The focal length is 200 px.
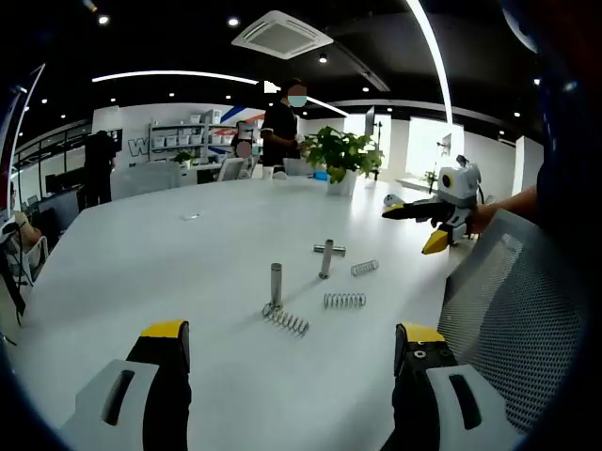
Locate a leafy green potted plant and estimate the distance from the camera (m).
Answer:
[342, 155], 0.823 m

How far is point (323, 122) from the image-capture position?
6043mm

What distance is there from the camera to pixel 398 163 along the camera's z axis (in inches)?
186.48

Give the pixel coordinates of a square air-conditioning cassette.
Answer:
[281, 35]

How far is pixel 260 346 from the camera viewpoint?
171 mm

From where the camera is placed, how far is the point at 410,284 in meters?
0.278

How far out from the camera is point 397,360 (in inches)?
3.00

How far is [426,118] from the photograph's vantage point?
380.6 cm

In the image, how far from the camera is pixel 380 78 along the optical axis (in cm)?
324.6

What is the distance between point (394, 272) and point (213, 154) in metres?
5.613

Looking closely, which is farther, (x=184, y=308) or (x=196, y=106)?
(x=196, y=106)

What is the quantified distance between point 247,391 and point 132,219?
0.627m

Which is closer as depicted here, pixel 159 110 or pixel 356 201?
pixel 356 201

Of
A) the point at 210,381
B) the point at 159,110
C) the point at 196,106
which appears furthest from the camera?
the point at 196,106

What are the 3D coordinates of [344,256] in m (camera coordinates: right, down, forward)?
(0.088, 0.043, 0.361)

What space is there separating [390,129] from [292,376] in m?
6.090

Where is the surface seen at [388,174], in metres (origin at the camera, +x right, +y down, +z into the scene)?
(2.567, -1.655, 5.058)

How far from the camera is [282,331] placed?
19.2 centimetres

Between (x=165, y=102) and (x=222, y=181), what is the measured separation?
4.923m
